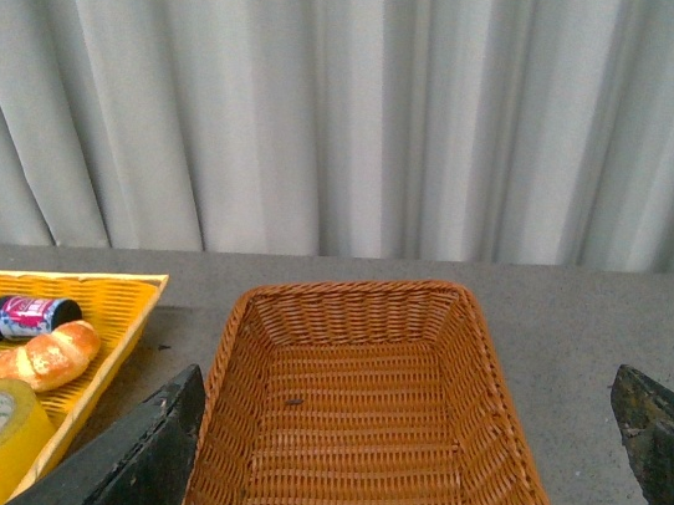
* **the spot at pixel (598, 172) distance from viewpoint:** 0.649 metres
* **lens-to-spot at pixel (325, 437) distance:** 0.412 metres
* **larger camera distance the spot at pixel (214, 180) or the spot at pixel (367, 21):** the spot at pixel (214, 180)
